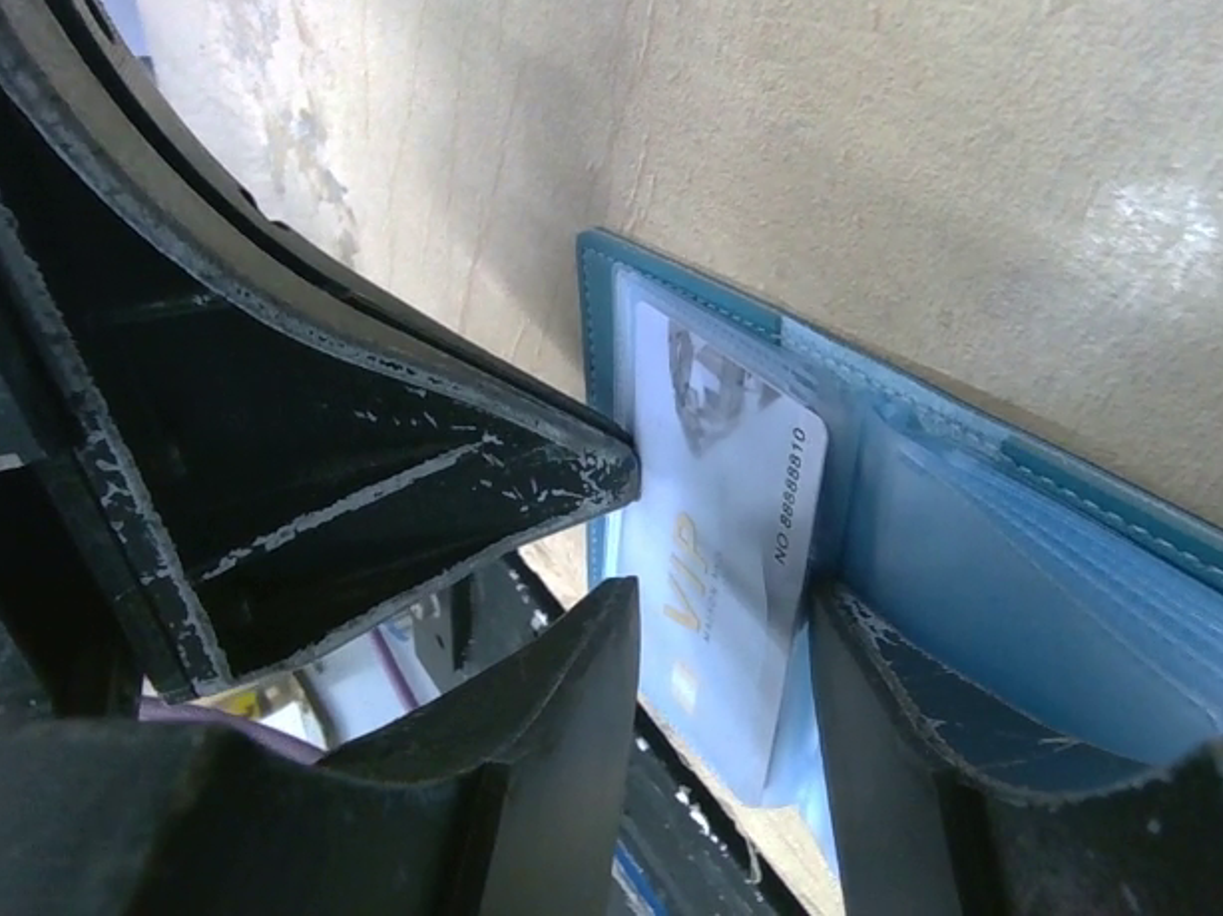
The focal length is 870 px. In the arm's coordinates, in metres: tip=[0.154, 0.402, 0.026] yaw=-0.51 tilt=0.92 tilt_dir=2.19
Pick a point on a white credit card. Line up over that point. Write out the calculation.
White credit card: at (732, 443)
Spot straight below the gripper: (756, 586)
Error right in the picture ≈ -0.007 m
Error up in the picture ≈ 0.026 m
Picture right, in the arm's axes = (cos(yaw), sin(yaw)) = (cos(-0.51), sin(-0.51)) = (0.873, -0.488)
Picture up, in the arm's axes = (-sin(yaw), cos(yaw)) = (0.488, 0.873)
Move = error right * picture right + error up * picture up = -0.007 * (0.873, -0.488) + 0.026 * (0.488, 0.873) = (0.007, 0.026) m
Target = tip + move = (0.154, 0.402) + (0.007, 0.026) = (0.161, 0.428) m
Length of the move = sqrt(0.007^2 + 0.026^2) = 0.027 m
Lined up before moving (within 0.02 m)? 0.027 >= 0.02, so no
